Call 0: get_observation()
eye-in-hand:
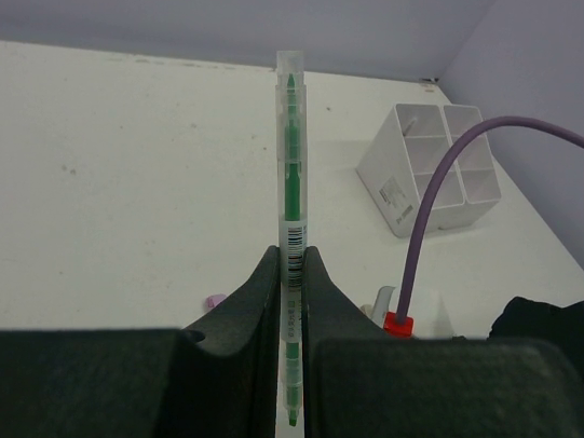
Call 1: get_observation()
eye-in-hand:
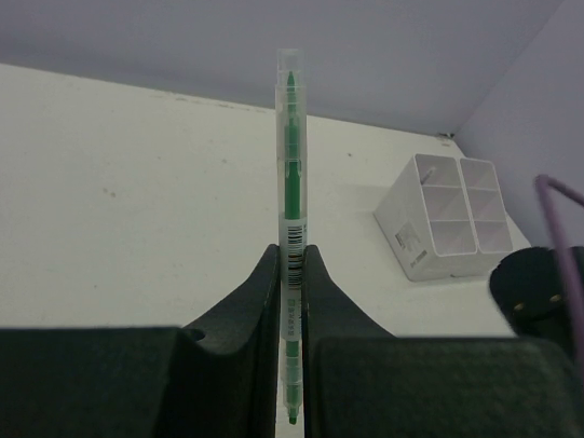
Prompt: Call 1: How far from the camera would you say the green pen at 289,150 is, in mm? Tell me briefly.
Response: It's 128 millimeters away.

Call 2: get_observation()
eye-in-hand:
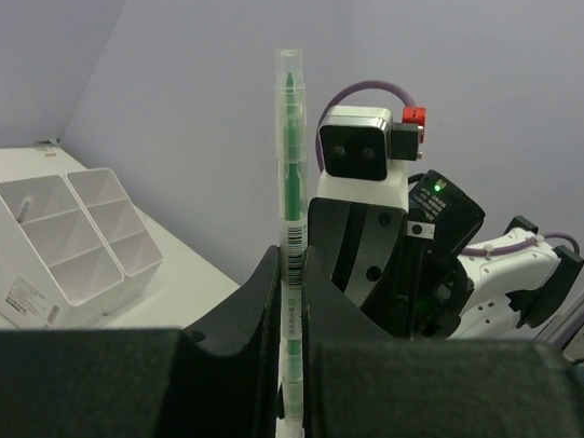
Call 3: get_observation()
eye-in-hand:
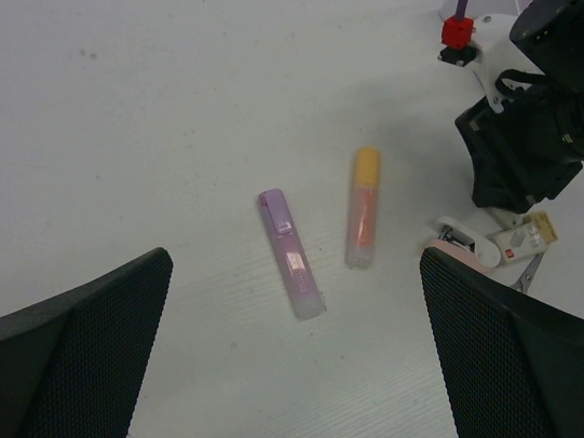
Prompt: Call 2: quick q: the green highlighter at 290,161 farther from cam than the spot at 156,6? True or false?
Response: false

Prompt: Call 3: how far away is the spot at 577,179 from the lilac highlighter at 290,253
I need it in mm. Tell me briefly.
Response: I get 343 millimeters.

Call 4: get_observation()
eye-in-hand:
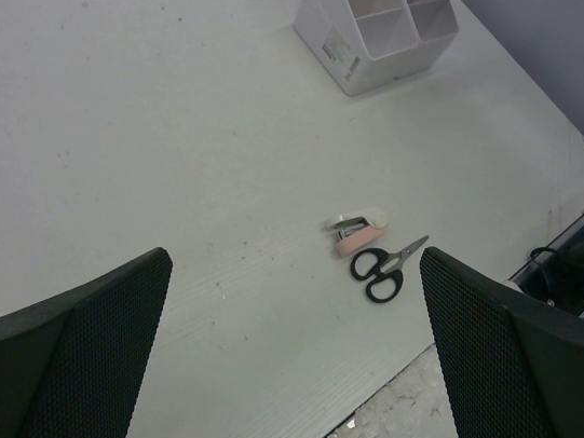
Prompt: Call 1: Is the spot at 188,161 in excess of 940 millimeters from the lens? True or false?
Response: false

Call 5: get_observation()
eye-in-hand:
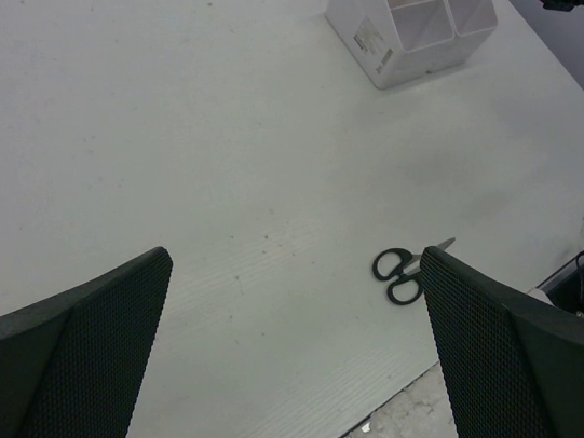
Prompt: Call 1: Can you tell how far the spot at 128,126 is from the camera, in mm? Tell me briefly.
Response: That's 625 millimeters.

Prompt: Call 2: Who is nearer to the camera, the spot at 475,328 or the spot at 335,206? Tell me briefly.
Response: The spot at 335,206 is in front.

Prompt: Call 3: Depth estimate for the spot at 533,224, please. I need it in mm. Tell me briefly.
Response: Somewhere near 410 millimeters.

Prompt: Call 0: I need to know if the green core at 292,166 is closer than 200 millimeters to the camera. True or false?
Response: true

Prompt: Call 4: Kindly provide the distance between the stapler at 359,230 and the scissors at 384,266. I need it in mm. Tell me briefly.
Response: Estimated: 53 millimeters.

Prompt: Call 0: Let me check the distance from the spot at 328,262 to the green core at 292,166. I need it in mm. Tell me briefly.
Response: Looks like 423 millimeters.

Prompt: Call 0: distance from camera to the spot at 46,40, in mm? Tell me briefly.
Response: 632 millimeters, roughly.

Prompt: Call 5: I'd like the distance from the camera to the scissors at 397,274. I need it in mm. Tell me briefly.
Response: 434 millimeters or so.

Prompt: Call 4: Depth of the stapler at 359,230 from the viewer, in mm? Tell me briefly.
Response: Its depth is about 439 millimeters.

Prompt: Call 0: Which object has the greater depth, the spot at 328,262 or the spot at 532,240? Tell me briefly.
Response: The farther one is the spot at 532,240.

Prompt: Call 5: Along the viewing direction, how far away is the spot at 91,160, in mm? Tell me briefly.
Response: Roughly 402 millimeters.

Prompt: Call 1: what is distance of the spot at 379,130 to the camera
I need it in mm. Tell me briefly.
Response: About 914 millimeters.

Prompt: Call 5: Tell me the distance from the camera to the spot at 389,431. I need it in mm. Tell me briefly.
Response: Around 367 millimeters.

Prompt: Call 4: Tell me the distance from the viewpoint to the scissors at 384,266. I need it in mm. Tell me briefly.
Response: Roughly 456 millimeters from the viewpoint.

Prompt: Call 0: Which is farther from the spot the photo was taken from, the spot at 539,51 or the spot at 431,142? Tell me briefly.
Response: I think the spot at 539,51.

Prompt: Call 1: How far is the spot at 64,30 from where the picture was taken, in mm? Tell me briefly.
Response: The spot at 64,30 sits about 625 millimeters away.

